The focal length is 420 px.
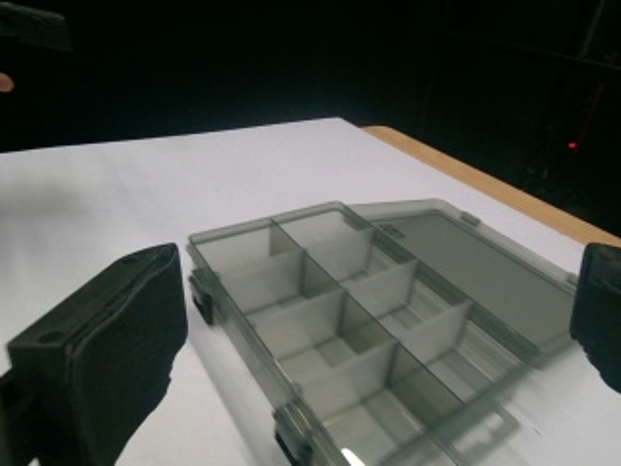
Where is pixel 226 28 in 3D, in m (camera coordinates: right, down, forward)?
(-0.169, -0.415, 0.865)

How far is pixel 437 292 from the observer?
275 mm

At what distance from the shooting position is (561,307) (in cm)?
31.2

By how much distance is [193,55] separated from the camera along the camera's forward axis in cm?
83.9

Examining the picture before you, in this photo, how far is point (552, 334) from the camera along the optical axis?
286mm

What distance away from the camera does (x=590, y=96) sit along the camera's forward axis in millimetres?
1674

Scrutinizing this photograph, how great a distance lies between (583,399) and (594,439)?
28 mm

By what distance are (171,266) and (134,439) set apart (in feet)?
0.575

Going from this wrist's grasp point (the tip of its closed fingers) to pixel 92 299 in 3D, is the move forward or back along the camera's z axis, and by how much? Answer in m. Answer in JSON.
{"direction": "back", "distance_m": 0.043}

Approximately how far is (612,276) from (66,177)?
48.8 centimetres

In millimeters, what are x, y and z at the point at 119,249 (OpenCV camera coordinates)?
(-153, 13, 350)

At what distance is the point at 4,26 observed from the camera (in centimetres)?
32.2

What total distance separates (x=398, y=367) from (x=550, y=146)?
1913 millimetres

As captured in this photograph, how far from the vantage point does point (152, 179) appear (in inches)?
18.12

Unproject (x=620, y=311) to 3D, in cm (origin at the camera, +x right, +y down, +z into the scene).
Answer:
(5.5, 1.4, 7.1)

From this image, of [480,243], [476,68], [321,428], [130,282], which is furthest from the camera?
[476,68]

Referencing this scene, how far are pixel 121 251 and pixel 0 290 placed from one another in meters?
0.080

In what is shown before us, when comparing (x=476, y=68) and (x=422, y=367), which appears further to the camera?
(x=476, y=68)

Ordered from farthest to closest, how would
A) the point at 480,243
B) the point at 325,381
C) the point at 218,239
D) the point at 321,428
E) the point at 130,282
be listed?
the point at 480,243, the point at 218,239, the point at 325,381, the point at 321,428, the point at 130,282

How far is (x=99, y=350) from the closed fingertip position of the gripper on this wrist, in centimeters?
6.8

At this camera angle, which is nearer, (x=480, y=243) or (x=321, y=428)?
(x=321, y=428)

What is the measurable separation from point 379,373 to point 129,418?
181 mm

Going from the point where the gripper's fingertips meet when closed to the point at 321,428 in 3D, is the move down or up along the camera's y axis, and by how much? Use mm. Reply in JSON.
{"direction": "down", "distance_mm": 76}

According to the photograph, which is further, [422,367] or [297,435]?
[422,367]

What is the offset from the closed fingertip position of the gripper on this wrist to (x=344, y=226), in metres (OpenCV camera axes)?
(0.013, -0.012, 0.248)

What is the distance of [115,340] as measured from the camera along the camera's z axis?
6.6 centimetres

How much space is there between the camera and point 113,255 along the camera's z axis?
0.343 meters
